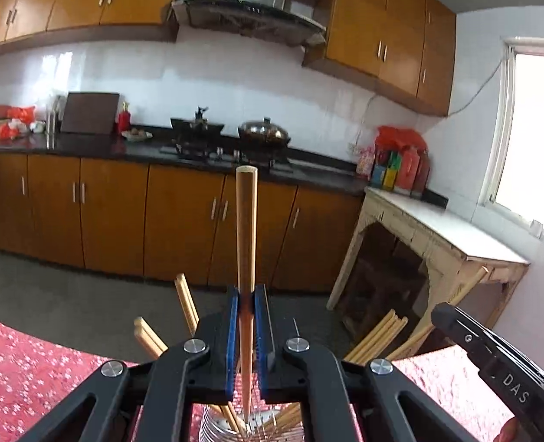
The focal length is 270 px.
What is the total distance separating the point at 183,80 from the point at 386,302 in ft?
5.857

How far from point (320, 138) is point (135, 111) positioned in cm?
132.0

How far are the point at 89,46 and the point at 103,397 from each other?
6.968 ft

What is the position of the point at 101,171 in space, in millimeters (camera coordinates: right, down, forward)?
(-826, -251, 1104)

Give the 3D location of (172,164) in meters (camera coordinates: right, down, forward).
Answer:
(-0.467, -0.272, 1.185)

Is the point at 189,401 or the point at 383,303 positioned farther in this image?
the point at 383,303

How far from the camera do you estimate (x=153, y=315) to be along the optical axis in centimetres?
120.2

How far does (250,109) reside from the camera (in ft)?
5.570

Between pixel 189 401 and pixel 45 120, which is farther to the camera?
pixel 45 120

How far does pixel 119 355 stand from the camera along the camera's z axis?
90.8 centimetres

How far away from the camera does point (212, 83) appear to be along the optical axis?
1575 mm

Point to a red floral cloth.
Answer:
[1,382]

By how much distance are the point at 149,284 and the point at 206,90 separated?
1286mm

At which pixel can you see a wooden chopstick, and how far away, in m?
(246, 221), 0.095 m

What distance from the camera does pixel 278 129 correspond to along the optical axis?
4.784 feet

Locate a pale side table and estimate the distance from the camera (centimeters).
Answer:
(439,230), 92.8 centimeters

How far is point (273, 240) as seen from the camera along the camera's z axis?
1.468m

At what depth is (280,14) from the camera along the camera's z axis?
3.648 feet

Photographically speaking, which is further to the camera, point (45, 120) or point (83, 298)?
point (45, 120)

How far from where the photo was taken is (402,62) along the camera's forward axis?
55.65 inches
